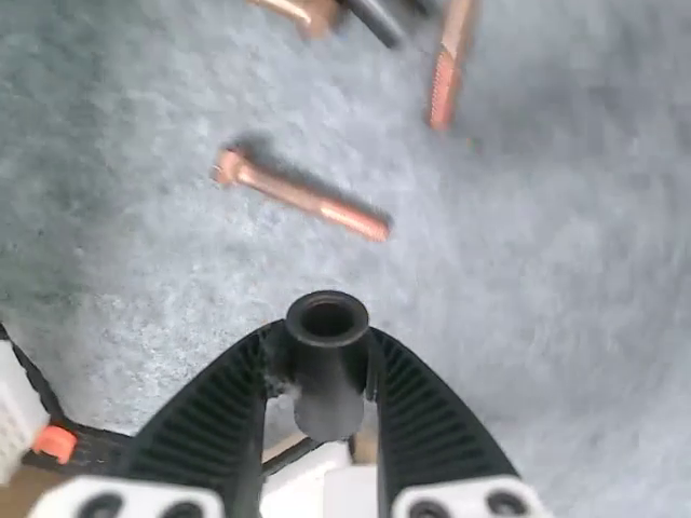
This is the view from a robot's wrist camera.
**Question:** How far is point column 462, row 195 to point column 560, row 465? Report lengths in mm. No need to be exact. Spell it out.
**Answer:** One hundred seventy-two millimetres

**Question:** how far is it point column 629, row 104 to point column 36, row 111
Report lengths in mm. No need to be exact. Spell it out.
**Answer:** Two hundred thirty-three millimetres

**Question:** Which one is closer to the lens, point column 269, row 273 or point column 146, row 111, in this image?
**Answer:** Point column 146, row 111

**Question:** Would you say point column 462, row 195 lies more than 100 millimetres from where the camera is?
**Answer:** Yes

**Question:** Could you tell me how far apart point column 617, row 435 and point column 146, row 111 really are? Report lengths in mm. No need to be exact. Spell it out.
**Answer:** Two hundred eighty millimetres

